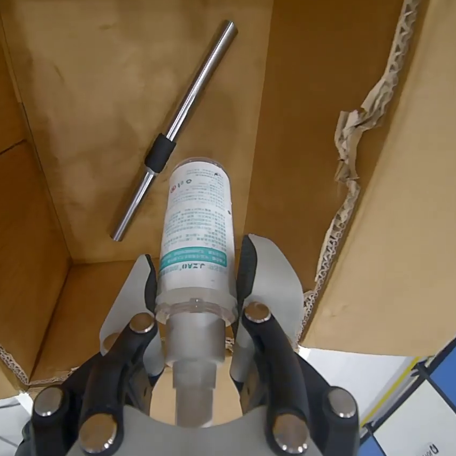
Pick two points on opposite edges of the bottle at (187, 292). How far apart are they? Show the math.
Actual size ~ 3.0 cm
Endpoints: (158, 292), (235, 292)
Apparent size = 235 - 158 = 77 px
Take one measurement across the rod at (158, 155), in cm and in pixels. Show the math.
Actual size ~ 23.6 cm
Endpoints: (113, 239), (231, 21)
Apparent size = sqrt((231 - 113)**2 + (239 - 21)**2) = 248 px
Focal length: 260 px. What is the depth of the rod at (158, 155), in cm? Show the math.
Distance from the camera = focal length * actual size / apparent size = 260 * 23.6 / 248 = 24.7 cm
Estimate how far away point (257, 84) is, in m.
0.239
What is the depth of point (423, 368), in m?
2.285
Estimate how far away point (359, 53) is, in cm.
12.6
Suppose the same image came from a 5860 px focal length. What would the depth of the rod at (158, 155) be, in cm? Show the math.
Distance from the camera = focal length * actual size / apparent size = 5860 * 23.6 / 248 = 557.6 cm
